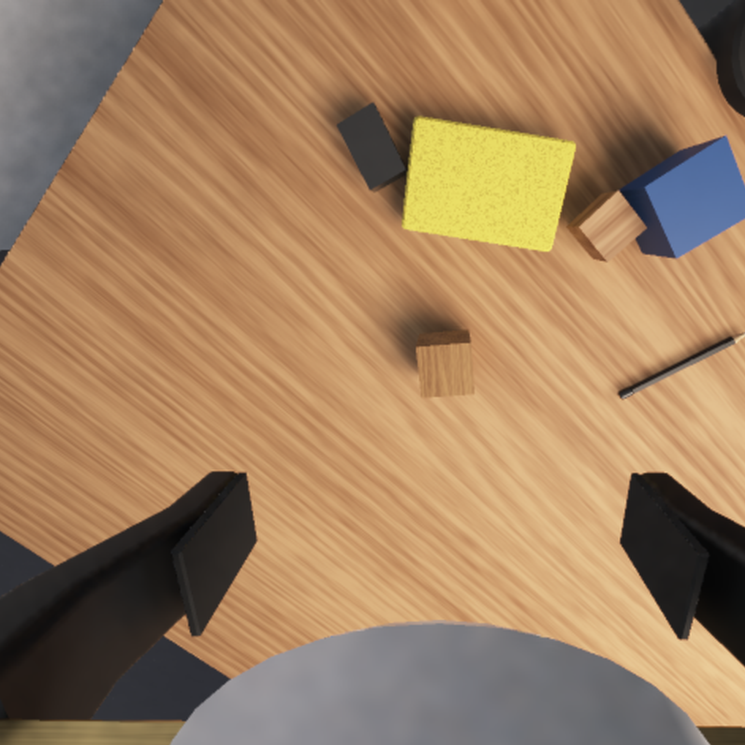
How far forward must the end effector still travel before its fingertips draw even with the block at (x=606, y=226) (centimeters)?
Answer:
22.1cm
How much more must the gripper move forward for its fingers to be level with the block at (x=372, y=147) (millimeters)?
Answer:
234mm
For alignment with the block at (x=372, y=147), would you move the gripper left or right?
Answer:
left
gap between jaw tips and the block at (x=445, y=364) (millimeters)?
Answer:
220mm
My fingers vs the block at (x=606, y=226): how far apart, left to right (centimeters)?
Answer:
right by 12.1cm
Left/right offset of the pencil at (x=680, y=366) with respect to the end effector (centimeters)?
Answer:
right by 21.0cm
